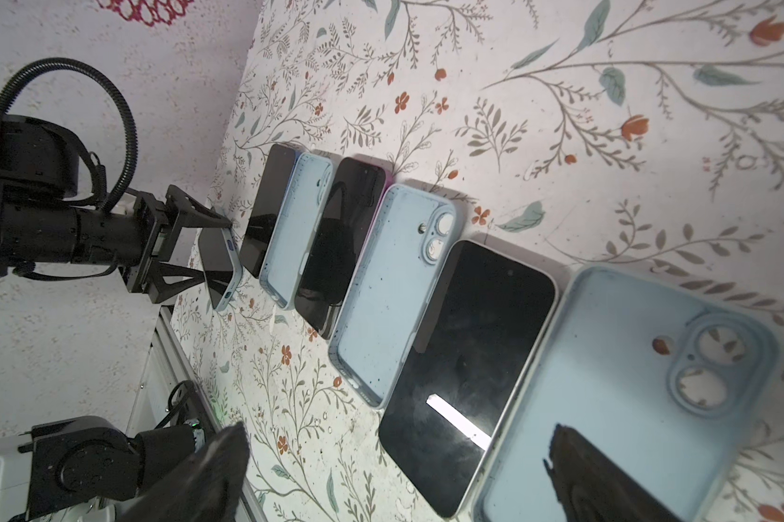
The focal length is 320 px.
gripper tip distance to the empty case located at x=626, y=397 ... 0.12 m
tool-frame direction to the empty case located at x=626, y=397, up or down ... down
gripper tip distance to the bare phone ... 0.10 m
